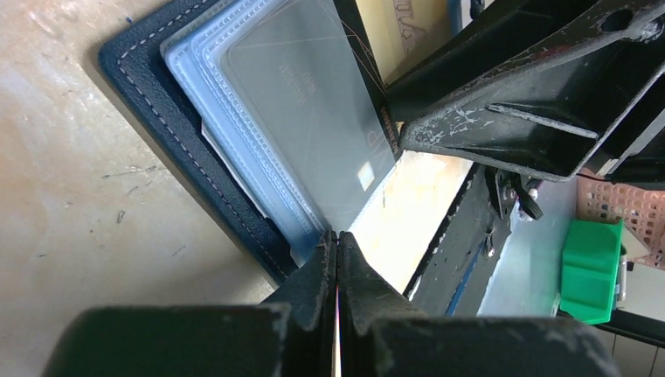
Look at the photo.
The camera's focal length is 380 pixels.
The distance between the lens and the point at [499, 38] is 154 mm.
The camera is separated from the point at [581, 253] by 649 mm.
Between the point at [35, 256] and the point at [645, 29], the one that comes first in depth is the point at [35, 256].
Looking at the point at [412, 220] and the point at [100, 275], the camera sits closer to the point at [100, 275].
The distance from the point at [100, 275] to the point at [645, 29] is 178 mm.
